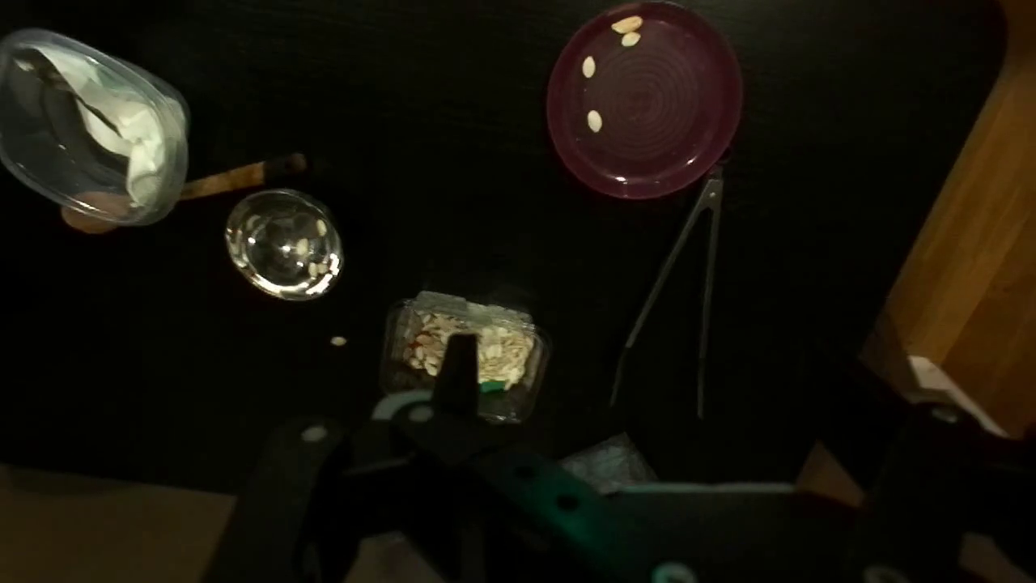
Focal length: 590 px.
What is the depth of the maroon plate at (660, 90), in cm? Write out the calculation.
Actual size ≈ 18.3 cm
Edges: (547, 100), (740, 100)
Apparent size = 740 - 547 = 193 px
Distance from the camera = focal length * actual size / apparent size = 590 * 18.3 / 193 = 55.9 cm
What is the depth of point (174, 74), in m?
0.595
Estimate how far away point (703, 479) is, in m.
0.808
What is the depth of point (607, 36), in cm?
55.2
